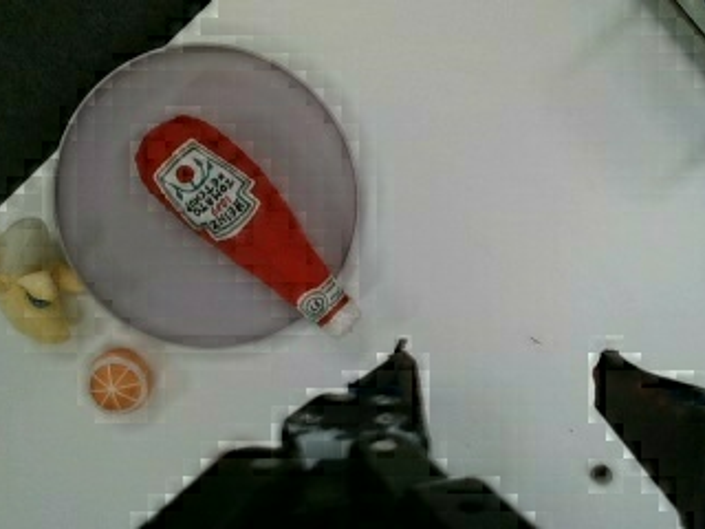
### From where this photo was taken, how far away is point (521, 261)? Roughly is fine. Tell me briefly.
Somewhere near 57 cm.

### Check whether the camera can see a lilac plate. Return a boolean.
True

